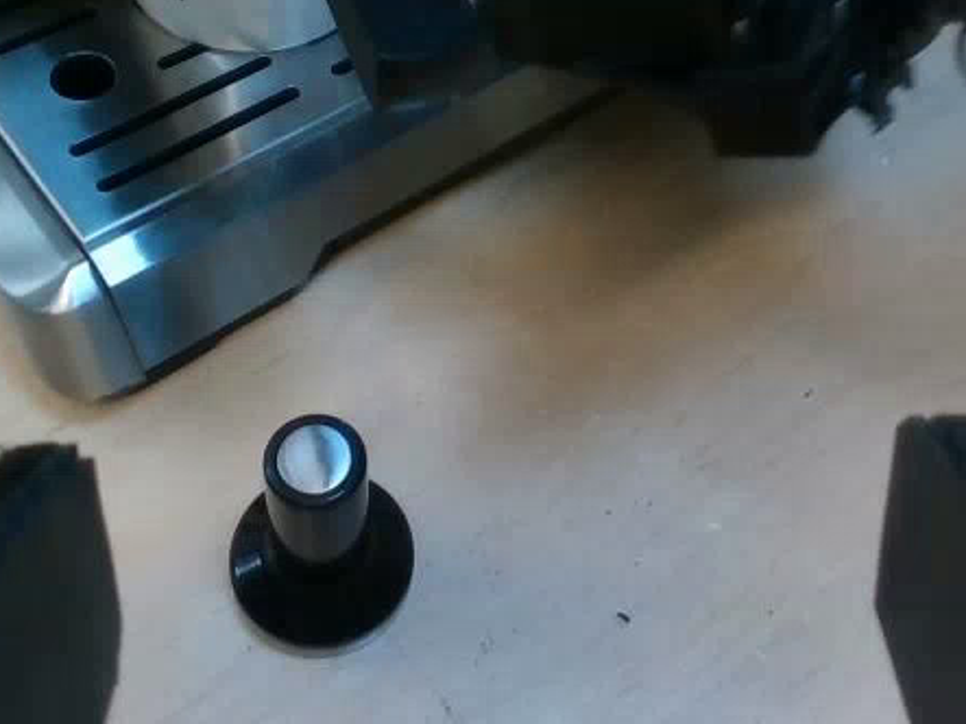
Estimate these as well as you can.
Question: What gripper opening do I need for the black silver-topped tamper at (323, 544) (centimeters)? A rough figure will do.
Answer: ~5 centimeters

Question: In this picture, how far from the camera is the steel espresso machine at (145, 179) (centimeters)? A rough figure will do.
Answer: ~37 centimeters

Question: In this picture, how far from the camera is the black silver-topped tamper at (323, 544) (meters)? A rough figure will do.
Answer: ~0.32 meters

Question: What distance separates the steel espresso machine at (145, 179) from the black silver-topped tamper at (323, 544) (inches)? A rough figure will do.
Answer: ~5 inches

